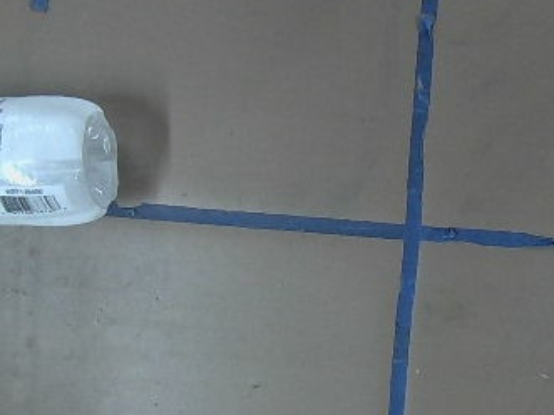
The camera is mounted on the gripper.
Between the point at 154,295 and the point at 345,255, how far is it (inches)?

~5.0 inches

Let me know the depth of the point at 511,57. Report lengths in inches.

~18.7 inches

From where this photo was taken, how far away is the point at 444,119 (inches)?

~19.0 inches

How much distance separates the camera from the point at 345,255 (inches)?

~19.5 inches

Is the point at 154,295 out past 10 inches from the camera? (yes/no)

yes

the depth at the point at 66,109 (inches)?

~18.1 inches

Has the point at 112,387 got more than 8.3 inches of space between it and the camera? (yes/no)

yes

